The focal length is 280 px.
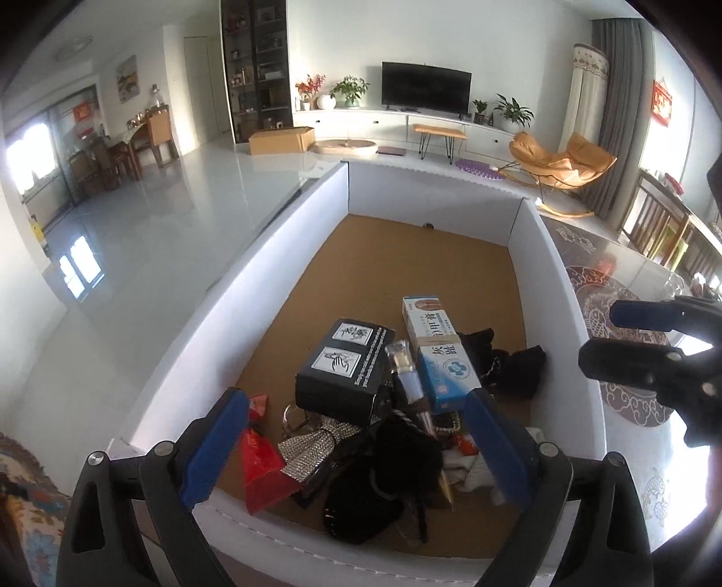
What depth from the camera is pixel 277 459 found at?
163 millimetres

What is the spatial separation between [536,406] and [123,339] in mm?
1594

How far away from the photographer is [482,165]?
2203 mm

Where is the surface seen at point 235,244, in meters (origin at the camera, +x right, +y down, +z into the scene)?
(-0.702, -0.413, 1.508)

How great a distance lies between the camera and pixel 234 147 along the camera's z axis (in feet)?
9.418

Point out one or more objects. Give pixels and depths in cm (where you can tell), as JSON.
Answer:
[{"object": "white-walled box", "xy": [311, 212], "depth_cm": 31.6}, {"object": "red packet", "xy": [261, 470], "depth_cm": 15.0}, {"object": "silver sequinned strip", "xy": [311, 445], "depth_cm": 16.9}, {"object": "dark cloth", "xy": [515, 365], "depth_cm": 23.3}, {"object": "slim clear-capped tube", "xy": [408, 375]}, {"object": "black fuzzy pouch", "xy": [383, 470], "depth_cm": 15.7}]

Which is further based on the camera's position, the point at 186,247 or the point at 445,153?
the point at 445,153

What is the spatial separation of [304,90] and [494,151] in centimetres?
210.7

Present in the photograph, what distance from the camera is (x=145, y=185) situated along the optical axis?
8.051ft

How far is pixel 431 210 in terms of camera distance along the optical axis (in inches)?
16.83

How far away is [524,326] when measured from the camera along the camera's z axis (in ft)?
0.990

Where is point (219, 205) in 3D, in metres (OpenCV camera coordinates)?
(-1.041, -0.838, 1.853)

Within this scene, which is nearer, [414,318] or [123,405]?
[414,318]

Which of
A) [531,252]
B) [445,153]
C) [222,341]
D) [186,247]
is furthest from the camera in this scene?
[445,153]

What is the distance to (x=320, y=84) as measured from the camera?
87.61 inches

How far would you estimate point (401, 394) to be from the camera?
0.650 feet

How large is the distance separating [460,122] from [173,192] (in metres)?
2.923

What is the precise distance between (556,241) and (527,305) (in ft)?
0.886
